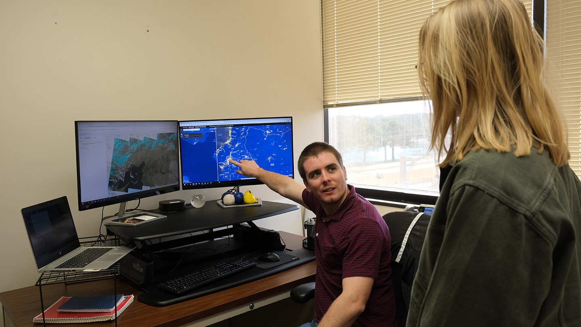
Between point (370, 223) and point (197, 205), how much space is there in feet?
3.36

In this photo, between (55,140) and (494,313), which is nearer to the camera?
(494,313)

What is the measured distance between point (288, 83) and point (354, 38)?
2.01ft

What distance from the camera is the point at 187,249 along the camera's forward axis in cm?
210

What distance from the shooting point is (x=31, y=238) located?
1.32 m

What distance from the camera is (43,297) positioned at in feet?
5.30

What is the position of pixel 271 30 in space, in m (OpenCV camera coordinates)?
(-0.13, -0.96, 2.82)

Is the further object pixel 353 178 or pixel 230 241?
pixel 353 178

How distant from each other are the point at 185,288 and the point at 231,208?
1.96 feet

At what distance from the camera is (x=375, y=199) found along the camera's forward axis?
9.62 feet

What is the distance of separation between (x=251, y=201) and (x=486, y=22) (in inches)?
65.9

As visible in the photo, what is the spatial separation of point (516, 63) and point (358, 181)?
246 centimetres

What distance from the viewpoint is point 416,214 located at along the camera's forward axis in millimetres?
1497

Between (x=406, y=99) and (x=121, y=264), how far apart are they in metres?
2.01

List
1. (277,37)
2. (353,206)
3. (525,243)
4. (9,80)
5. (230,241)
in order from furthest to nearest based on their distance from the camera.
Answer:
1. (277,37)
2. (230,241)
3. (9,80)
4. (353,206)
5. (525,243)

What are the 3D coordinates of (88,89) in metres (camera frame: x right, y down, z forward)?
(-1.06, -0.39, 2.05)

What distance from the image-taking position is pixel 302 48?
9.90ft

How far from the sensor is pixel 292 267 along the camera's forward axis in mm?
1840

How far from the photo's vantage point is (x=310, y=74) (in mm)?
3070

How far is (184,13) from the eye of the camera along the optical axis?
7.88 ft

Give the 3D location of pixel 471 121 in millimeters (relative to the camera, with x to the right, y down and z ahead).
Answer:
(297, -69, 645)

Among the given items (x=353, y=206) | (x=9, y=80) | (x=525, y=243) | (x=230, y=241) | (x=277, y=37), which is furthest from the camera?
(x=277, y=37)

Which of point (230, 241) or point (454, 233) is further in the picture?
point (230, 241)
